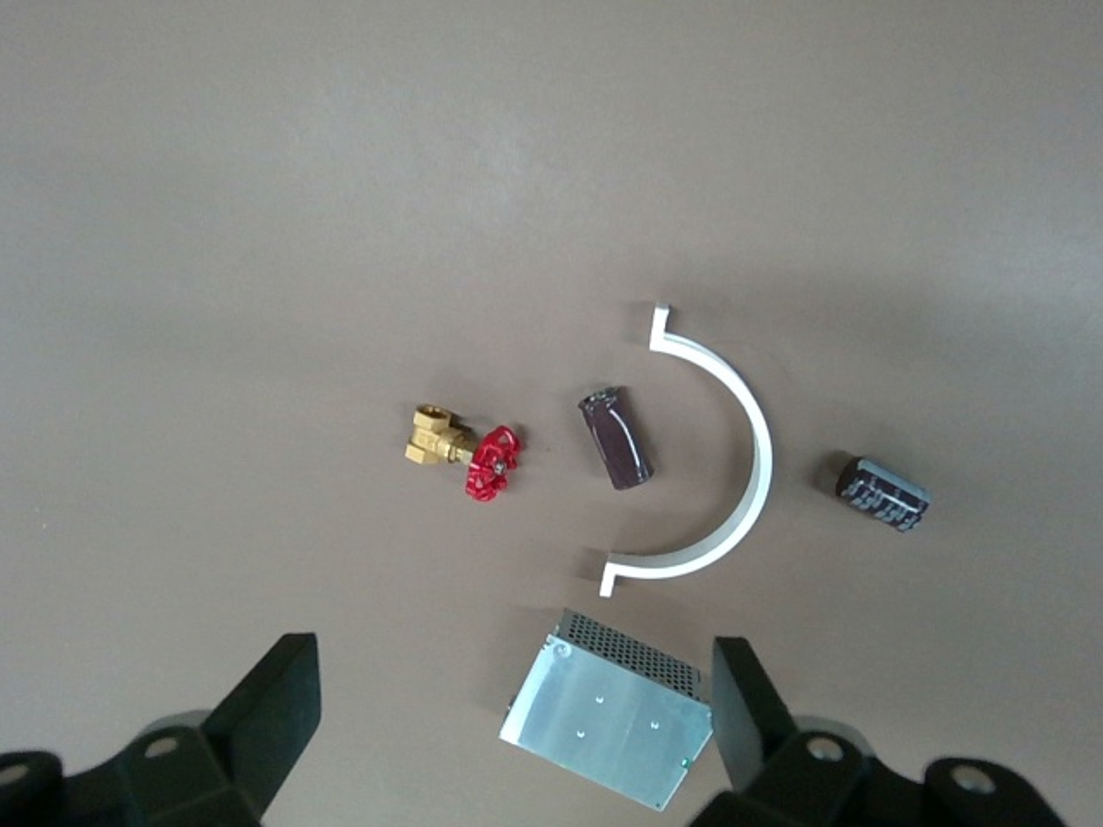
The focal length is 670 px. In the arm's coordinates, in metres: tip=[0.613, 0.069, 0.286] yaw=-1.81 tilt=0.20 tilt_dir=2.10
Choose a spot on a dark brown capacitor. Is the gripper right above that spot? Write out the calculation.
Dark brown capacitor: at (604, 409)
Where the gripper would land: (602, 422)
Gap right in the image ≈ 0.002 m
Gap up in the image ≈ 0.009 m
Image right, in the arm's axes = (cos(yaw), sin(yaw)) = (cos(-1.81), sin(-1.81)) = (-0.237, -0.972)
Image up, in the arm's axes = (-sin(yaw), cos(yaw)) = (0.972, -0.237)
Move = gap right × image right + gap up × image up = 0.002 × (-0.237, -0.972) + 0.009 × (0.972, -0.237) = (0.008, -0.004) m
New position = tip + move = (0.613, 0.069) + (0.008, -0.004) = (0.621, 0.065) m
Length of the move = √(0.008² + (-0.004)²) = 0.009 m
Lined up (within 0.02 m)? 0.009 < 0.02, so yes
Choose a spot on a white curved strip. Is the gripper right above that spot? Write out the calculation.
White curved strip: at (648, 567)
Where the gripper would land: (602, 422)
Gap right in the image ≈ 0.031 m
Gap up in the image ≈ -0.099 m
Image right, in the arm's axes = (cos(yaw), sin(yaw)) = (cos(-1.81), sin(-1.81)) = (-0.237, -0.972)
Image up, in the arm's axes = (-sin(yaw), cos(yaw)) = (0.972, -0.237)
Move = gap right × image right + gap up × image up = 0.031 × (-0.237, -0.972) + (-0.099) × (0.972, -0.237) = (-0.104, -0.007) m
New position = tip + move = (0.613, 0.069) + (-0.104, -0.007) = (0.509, 0.062) m
Length of the move = √((-0.104)² + (-0.007)²) = 0.104 m
Lined up (within 0.02 m)? 0.104 ≥ 0.02, so no
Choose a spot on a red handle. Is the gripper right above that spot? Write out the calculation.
Red handle: at (495, 455)
Where the gripper would land: (602, 422)
Gap right in the image ≈ -0.066 m
Gap up in the image ≈ -0.019 m
Image right, in the arm's axes = (cos(yaw), sin(yaw)) = (cos(-1.81), sin(-1.81)) = (-0.237, -0.972)
Image up, in the arm's axes = (-sin(yaw), cos(yaw)) = (0.972, -0.237)
Move = gap right × image right + gap up × image up = -0.066 × (-0.237, -0.972) + (-0.019) × (0.972, -0.237) = (-0.003, 0.069) m
New position = tip + move = (0.613, 0.069) + (-0.003, 0.069) = (0.610, 0.138) m
Length of the move = √((-0.003)² + 0.069²) = 0.069 m
Lined up (within 0.02 m)? 0.069 ≥ 0.02, so no
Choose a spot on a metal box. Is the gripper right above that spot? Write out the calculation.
Metal box: at (607, 707)
Where the gripper would land: (602, 422)
Gap right in the image ≈ 0.004 m
Gap up in the image ≈ -0.200 m
Image right, in the arm's axes = (cos(yaw), sin(yaw)) = (cos(-1.81), sin(-1.81)) = (-0.237, -0.972)
Image up, in the arm's axes = (-sin(yaw), cos(yaw)) = (0.972, -0.237)
Move = gap right × image right + gap up × image up = 0.004 × (-0.237, -0.972) + (-0.200) × (0.972, -0.237) = (-0.195, 0.044) m
New position = tip + move = (0.613, 0.069) + (-0.195, 0.044) = (0.418, 0.113) m
Length of the move = √((-0.195)² + 0.044²) = 0.200 m
Lined up (within 0.02 m)? 0.200 ≥ 0.02, so no
